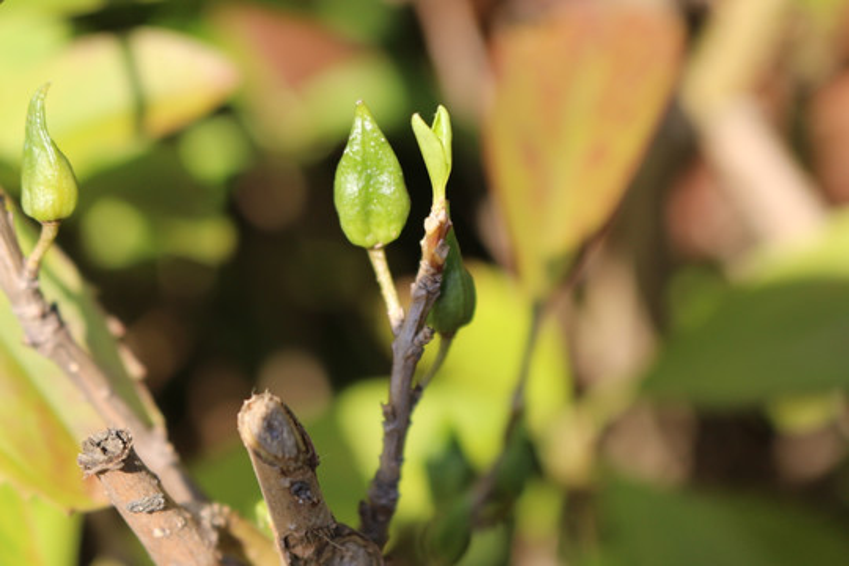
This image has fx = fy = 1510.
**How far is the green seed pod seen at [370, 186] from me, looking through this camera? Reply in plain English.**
Its depth is about 6 inches.

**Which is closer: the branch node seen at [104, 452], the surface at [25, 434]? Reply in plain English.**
Should be the branch node seen at [104, 452].

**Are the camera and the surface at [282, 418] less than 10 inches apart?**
yes

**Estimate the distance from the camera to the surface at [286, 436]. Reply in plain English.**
Maybe 6 inches.

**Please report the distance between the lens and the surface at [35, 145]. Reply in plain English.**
Around 6 inches.

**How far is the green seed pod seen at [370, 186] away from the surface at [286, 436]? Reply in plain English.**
Estimated: 1 inch.

